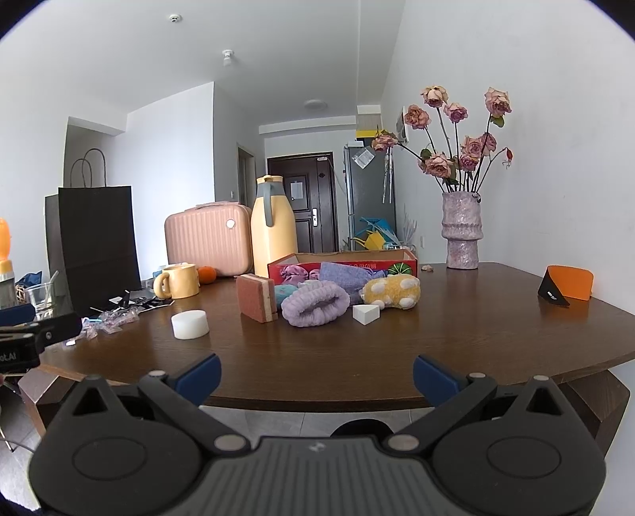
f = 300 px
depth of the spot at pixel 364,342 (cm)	37
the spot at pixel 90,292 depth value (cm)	56
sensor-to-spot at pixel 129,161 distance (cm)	288
